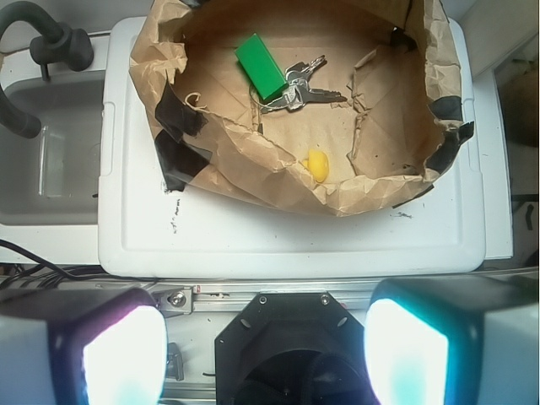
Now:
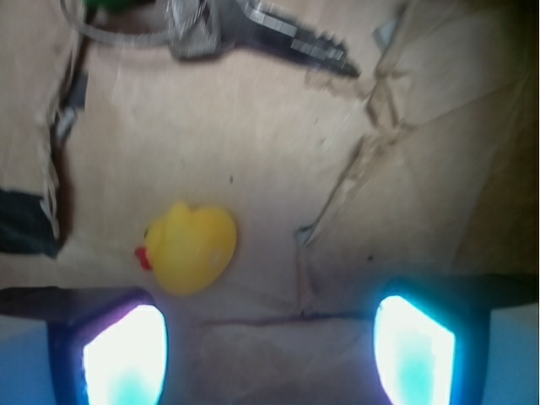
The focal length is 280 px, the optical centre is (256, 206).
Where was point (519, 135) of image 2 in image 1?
[407, 98]
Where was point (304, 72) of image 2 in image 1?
[329, 104]
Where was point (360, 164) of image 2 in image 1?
[358, 122]
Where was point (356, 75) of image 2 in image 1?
[346, 99]
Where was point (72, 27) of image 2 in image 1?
[256, 109]
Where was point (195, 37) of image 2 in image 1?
[295, 103]
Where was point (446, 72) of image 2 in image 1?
[374, 89]
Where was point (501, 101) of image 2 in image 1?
[396, 90]
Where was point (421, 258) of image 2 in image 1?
[394, 149]
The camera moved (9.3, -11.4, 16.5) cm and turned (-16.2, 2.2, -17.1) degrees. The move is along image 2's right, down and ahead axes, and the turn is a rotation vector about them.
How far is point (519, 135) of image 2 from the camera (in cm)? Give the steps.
In image 1: (407, 98)
Lens distortion: too large to triangulate
Depth ≈ 9.2 cm
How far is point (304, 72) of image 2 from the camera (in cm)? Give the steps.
In image 1: (329, 104)
Lens distortion: small
Corrected for the turn = (329, 104) rotated by (16.2, -2.2, 17.1) degrees = (371, 35)
Disparity in x = 371 − 304 = 67 px
Pixels from centre = 371 − 256 = 115 px
Depth = (focal length × move right − pixels from centre × move ahead) / disparity = (280 × 9.3 − 115 × 16.5) / 67 = (2604 − 1897.5) / 67 = 706.5 / 67 = 10.5 cm
